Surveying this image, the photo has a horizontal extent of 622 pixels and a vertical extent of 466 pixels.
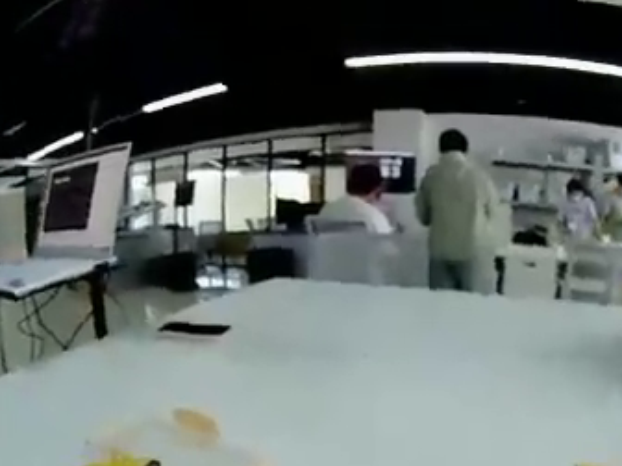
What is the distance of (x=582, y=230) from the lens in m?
3.977

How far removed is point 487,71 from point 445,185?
341.8cm

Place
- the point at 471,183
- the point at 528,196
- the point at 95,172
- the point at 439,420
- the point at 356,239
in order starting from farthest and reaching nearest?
the point at 528,196 → the point at 471,183 → the point at 356,239 → the point at 95,172 → the point at 439,420

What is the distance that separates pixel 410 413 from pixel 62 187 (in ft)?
3.100

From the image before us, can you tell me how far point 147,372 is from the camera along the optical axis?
1.733 feet

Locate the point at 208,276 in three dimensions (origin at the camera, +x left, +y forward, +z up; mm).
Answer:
(1420, 5262, -566)

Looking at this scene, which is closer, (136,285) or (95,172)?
(95,172)

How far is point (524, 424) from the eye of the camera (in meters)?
0.357

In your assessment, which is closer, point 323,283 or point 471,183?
point 323,283

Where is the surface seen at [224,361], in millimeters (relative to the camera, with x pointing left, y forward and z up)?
(140, 588, -199)

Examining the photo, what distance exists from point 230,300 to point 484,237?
2.074 meters

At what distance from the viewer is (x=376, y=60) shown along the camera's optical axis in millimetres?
4592

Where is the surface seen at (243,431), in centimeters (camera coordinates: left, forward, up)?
(7.7, 37.7, -20.9)

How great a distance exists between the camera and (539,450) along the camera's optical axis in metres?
0.304

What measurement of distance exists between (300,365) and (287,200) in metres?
5.159

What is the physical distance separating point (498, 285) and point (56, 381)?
298.3cm

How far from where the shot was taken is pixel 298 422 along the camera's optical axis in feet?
1.305

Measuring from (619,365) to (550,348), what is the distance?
141 mm

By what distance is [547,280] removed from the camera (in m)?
2.665

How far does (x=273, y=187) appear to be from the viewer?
598.7 centimetres

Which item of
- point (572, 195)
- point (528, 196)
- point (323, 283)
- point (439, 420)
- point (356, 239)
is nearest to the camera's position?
point (439, 420)

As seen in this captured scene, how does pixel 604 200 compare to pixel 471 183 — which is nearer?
pixel 471 183

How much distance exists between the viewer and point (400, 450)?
33.4 cm
